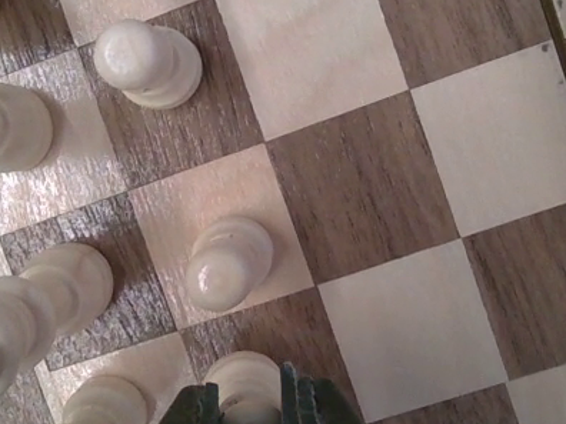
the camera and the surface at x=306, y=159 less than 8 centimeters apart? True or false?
False.

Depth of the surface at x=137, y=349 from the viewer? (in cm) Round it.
I'd say 13 centimeters.

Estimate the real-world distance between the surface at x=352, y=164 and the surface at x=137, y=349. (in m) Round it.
Just about 0.06 meters.

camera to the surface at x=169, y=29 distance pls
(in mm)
The camera is 114 millimeters from the surface at x=169, y=29.

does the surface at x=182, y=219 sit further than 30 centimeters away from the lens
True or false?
False.

